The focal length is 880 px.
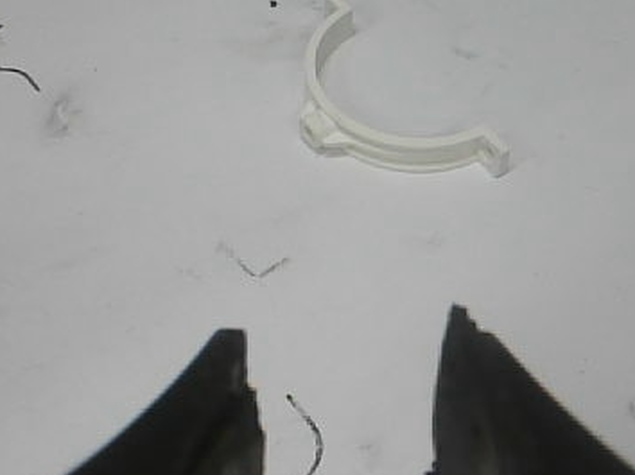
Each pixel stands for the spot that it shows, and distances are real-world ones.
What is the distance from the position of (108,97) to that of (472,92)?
0.655 feet

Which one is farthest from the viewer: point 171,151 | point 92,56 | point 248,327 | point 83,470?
point 92,56

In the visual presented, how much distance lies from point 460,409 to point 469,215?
0.325 m

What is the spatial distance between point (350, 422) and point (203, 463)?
0.941ft

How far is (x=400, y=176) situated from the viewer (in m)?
0.447

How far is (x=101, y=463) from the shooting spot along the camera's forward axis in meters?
0.086

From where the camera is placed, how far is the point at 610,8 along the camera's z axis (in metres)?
0.522

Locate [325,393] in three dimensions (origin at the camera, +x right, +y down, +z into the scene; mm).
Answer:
(4, 66, 378)

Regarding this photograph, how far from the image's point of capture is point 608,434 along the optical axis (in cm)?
36.6

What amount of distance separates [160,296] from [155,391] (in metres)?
0.047

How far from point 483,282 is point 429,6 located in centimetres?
19.9

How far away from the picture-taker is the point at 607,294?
40.4 cm

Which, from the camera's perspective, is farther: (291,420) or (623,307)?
(623,307)

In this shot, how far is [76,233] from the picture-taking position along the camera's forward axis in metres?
0.428

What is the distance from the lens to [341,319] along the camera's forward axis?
1.308ft

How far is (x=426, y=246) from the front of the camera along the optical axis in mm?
421

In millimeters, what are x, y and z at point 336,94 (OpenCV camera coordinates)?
(10, -79, 482)

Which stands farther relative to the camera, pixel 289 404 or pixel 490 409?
pixel 289 404

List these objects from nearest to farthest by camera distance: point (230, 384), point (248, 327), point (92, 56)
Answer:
point (230, 384) → point (248, 327) → point (92, 56)

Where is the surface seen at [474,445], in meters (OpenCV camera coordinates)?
(0.019, 0.025, 0.105)

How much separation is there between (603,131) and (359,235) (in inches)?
5.86

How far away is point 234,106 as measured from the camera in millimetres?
476

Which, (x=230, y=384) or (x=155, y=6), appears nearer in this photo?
(x=230, y=384)
